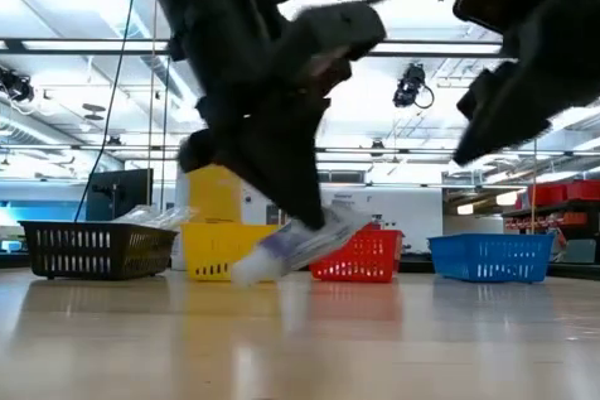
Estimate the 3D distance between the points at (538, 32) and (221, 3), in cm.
17.5
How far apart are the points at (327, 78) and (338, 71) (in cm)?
1.1
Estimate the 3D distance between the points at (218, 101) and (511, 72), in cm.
20.2
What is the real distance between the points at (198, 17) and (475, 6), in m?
0.185
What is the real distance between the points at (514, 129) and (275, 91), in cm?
13.3
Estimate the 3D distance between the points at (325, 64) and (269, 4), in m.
0.053
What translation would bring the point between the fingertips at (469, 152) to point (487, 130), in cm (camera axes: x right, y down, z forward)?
0.2, -0.9, -1.9
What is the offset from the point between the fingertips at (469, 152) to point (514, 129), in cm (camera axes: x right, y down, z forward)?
1.6, -1.0, -2.1
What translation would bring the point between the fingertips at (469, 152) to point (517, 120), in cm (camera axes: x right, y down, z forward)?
1.7, -1.4, -2.1
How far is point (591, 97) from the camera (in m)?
0.216
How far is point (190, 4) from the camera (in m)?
0.229
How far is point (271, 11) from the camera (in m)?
0.258
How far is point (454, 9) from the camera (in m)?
0.285
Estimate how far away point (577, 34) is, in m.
0.213
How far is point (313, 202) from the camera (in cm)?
25.3
